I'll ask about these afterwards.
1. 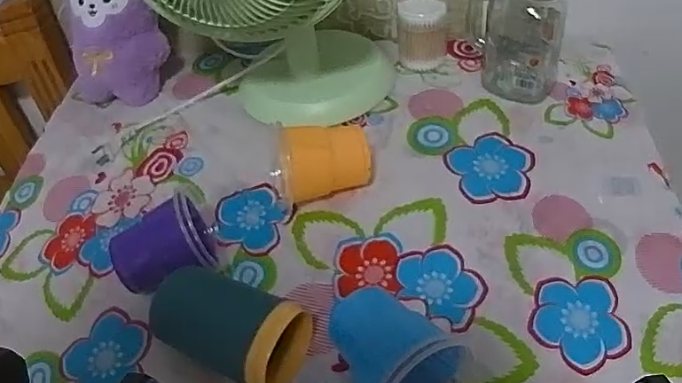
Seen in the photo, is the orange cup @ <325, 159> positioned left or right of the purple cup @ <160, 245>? right
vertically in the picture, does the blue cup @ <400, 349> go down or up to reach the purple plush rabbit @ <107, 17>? up
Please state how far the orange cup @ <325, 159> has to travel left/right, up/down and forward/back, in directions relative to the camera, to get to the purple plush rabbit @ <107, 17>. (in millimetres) left: 269, up: 181, forward: 79
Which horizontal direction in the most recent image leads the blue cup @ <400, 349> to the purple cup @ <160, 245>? left
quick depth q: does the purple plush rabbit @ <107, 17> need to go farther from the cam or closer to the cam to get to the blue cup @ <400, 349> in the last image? closer
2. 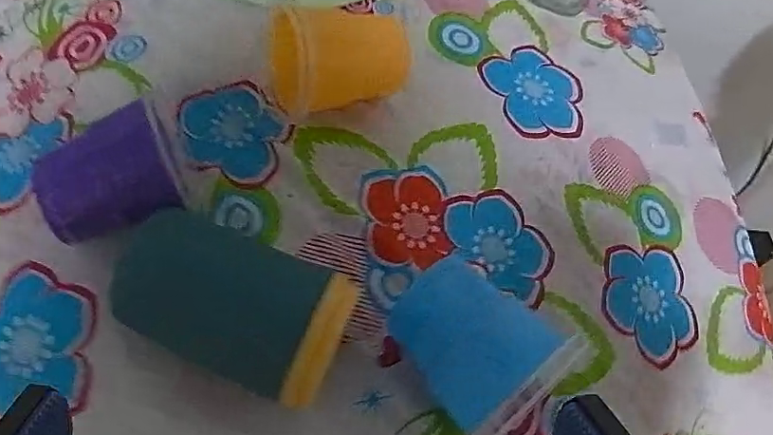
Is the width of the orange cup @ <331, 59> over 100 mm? No.
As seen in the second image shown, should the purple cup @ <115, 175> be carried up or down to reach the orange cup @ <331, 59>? up
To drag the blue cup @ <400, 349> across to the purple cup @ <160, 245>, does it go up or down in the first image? up
